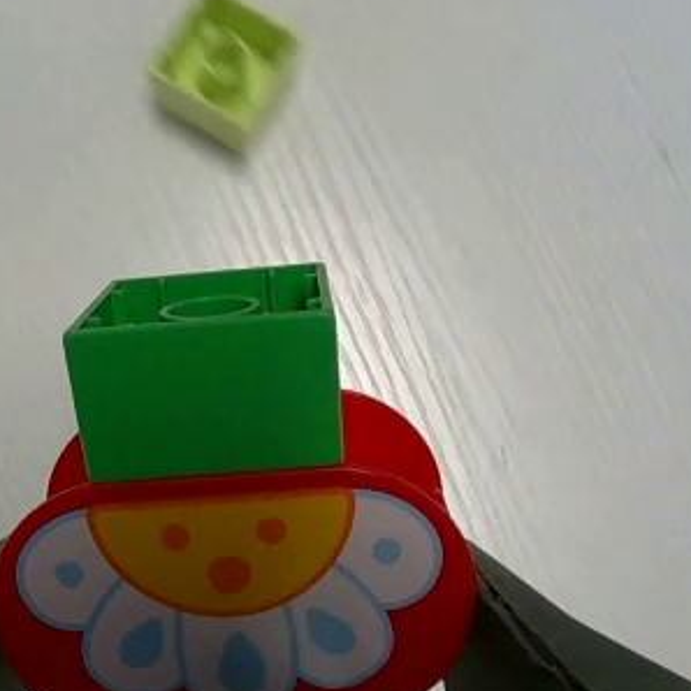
For a time-of-flight sensor at the lens, would the green brick @ (202, 374) or the small lime brick @ (223, 68) return its echo later? Choose the small lime brick @ (223, 68) or the green brick @ (202, 374).
1: the small lime brick
2: the green brick

1

If the gripper traveled in a straight line from the camera to each object, which trip would be longer, the green brick @ (202, 374) or the small lime brick @ (223, 68)?
1: the green brick
2: the small lime brick

2

Suppose the image is rotated 180 degrees. Which of the small lime brick @ (223, 68) or the green brick @ (202, 374) would end up nearer the bottom edge?
1: the green brick
2: the small lime brick

2

